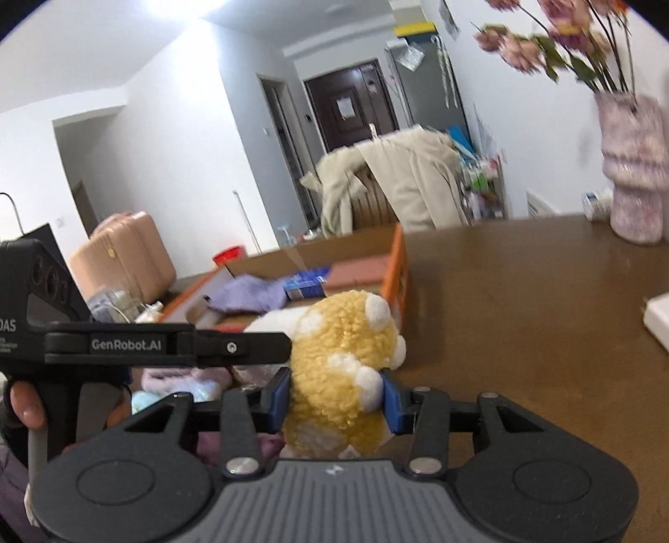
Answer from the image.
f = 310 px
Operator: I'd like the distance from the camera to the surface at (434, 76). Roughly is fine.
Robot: 2.2 meters
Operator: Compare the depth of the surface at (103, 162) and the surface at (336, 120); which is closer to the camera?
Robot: the surface at (103, 162)
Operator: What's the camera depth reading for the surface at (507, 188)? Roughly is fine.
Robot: 1.5 meters
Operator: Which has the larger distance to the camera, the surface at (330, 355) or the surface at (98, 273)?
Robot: the surface at (98, 273)
